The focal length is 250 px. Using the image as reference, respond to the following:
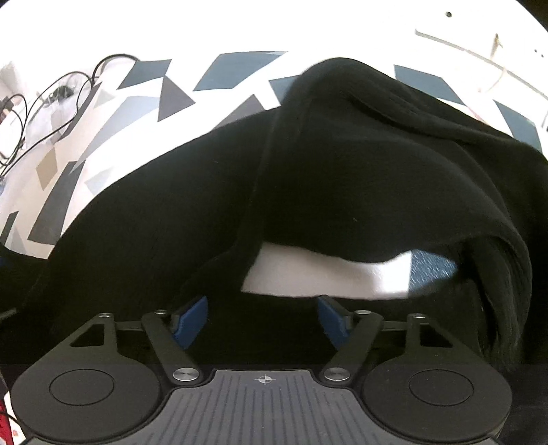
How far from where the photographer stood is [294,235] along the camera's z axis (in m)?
0.162

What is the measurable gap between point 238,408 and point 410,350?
53 mm

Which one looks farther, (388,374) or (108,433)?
(388,374)

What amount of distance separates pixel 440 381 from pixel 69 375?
0.097 m

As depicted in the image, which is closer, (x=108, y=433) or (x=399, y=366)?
(x=108, y=433)

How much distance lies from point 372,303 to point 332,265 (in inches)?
1.40

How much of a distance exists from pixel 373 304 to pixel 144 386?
13.7 centimetres

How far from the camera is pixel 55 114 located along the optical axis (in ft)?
1.193

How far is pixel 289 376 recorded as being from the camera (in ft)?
0.195

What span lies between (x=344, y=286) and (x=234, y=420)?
12.2 centimetres

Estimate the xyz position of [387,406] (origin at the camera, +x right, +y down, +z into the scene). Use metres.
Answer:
(0.028, 0.037, 0.044)

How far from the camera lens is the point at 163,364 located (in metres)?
0.061

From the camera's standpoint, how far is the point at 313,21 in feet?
0.876

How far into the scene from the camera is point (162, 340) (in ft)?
0.243

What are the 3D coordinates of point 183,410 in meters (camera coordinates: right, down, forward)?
(-0.017, 0.037, 0.045)

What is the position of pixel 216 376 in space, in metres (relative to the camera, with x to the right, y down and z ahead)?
(-0.011, 0.035, 0.059)

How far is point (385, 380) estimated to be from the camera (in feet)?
0.174

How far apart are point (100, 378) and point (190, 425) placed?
0.028 meters

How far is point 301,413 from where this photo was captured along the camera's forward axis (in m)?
0.046

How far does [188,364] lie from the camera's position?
0.207ft

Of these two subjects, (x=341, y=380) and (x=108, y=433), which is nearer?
(x=108, y=433)
